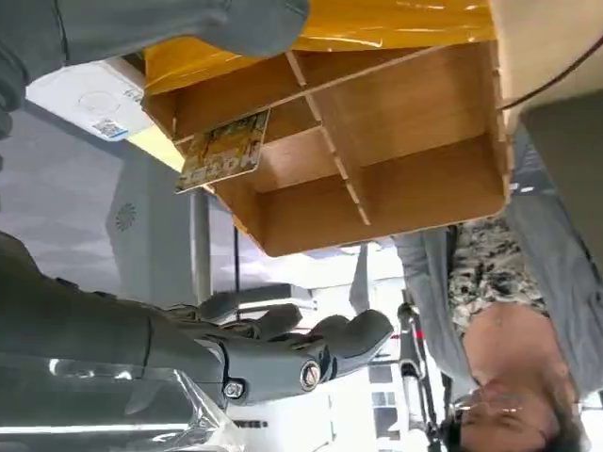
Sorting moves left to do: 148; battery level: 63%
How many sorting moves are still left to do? 148 moves
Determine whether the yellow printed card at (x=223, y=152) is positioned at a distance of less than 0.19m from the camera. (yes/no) No.
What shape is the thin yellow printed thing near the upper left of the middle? A flat rectangle
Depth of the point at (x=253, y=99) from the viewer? I'd estimate 0.241m.
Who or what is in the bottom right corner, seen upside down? Person
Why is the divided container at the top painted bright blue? It isn't blue; the divided container is a light wood-brown colour.
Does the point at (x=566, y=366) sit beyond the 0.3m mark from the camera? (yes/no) Yes.
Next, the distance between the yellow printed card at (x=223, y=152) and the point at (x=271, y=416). Best guess: 5.290m.
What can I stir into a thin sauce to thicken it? A cornstarch and water slurry
